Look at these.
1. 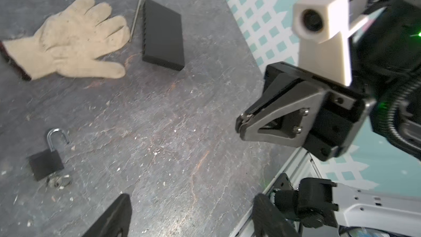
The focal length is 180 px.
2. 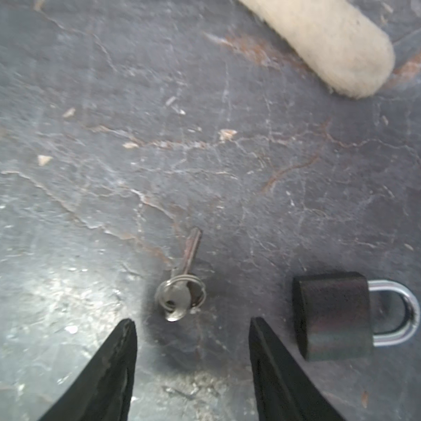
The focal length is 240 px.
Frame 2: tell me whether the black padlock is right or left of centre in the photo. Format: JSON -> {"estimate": "right"}
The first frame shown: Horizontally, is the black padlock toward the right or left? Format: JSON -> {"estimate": "left"}
